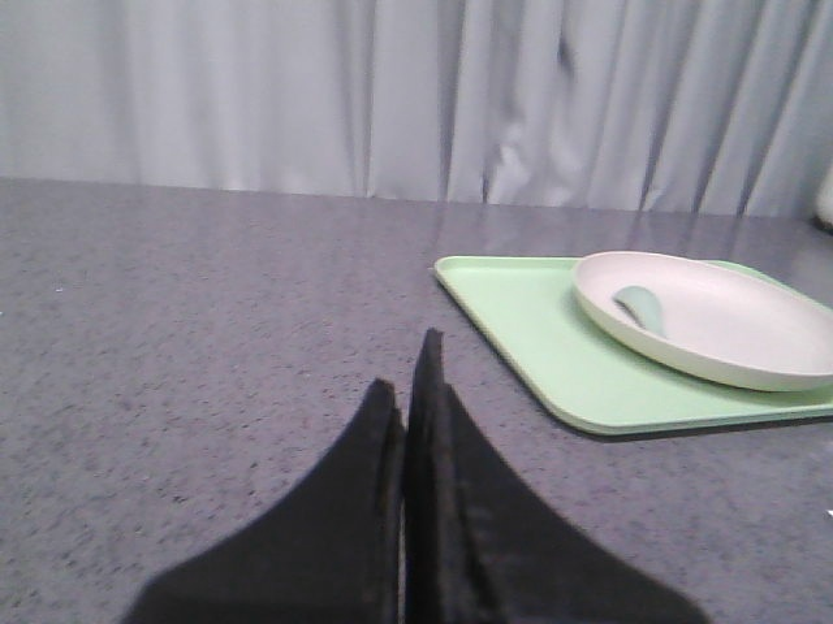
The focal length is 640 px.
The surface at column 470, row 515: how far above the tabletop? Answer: 17 centimeters
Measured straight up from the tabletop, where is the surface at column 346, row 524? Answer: 17 centimeters
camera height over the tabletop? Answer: 22 centimeters
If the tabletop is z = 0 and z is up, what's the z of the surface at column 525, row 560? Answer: 17 centimeters
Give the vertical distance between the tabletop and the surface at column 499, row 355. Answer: 0 centimeters
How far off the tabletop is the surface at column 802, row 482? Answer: 0 centimeters
